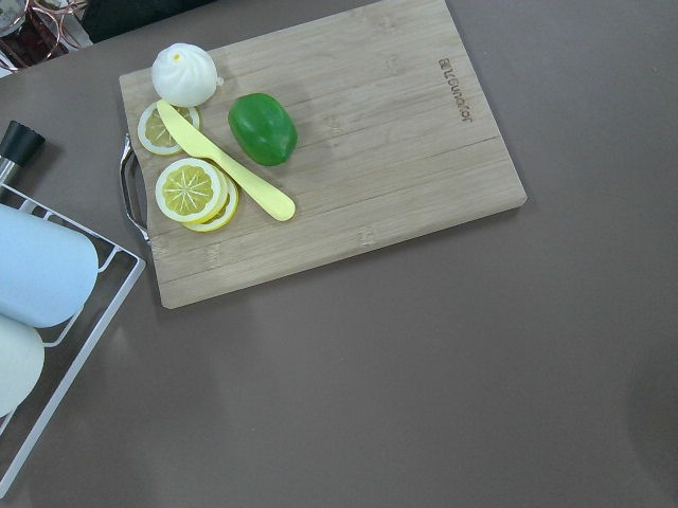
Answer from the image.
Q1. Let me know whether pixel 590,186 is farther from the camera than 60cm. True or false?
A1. False.

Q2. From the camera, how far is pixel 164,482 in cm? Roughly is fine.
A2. 40cm.

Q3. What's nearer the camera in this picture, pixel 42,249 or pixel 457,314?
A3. Pixel 42,249.

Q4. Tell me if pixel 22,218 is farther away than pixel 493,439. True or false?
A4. False.

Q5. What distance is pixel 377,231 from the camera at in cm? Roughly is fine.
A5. 43cm.

